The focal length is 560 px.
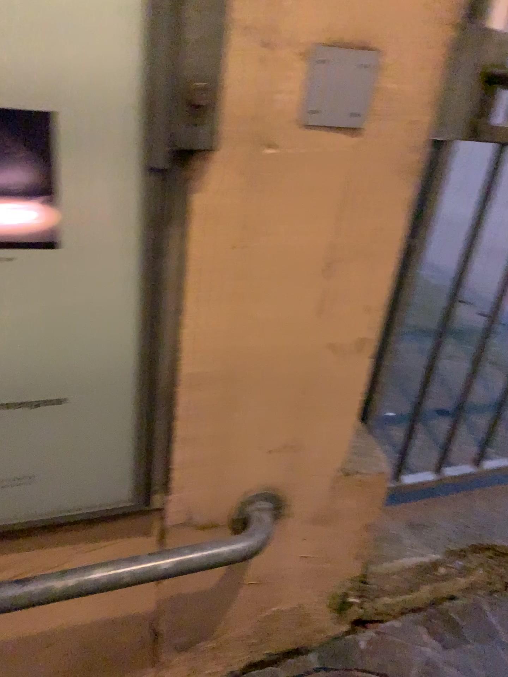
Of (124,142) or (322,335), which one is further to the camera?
(322,335)

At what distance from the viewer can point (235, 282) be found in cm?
77

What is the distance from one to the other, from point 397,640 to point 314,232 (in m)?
1.05

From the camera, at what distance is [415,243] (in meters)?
1.14

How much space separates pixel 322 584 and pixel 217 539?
0.40 m

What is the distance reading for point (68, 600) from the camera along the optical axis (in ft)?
3.18

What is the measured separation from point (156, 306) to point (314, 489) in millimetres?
497

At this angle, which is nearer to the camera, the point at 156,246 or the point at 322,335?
the point at 156,246

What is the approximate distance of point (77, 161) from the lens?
2.09ft

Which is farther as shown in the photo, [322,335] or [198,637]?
[198,637]

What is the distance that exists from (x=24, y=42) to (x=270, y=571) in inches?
38.9

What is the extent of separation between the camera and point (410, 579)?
53.0 inches

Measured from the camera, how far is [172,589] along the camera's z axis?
1.05 m

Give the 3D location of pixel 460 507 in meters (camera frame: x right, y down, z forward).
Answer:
(0.53, 0.46, 1.45)

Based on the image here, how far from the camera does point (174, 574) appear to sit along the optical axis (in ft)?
3.02

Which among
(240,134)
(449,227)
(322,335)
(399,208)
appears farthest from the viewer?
(449,227)

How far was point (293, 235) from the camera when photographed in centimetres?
77

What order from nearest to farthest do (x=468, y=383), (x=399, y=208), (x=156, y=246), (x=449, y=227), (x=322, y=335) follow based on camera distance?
1. (x=156, y=246)
2. (x=399, y=208)
3. (x=322, y=335)
4. (x=468, y=383)
5. (x=449, y=227)

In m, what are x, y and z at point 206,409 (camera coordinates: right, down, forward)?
(-0.07, 0.12, 0.87)

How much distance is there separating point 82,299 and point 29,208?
0.18 m

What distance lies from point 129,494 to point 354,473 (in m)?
0.44

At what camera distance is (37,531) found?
2.90 feet

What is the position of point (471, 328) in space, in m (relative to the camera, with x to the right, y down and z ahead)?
(0.96, -0.01, 2.49)
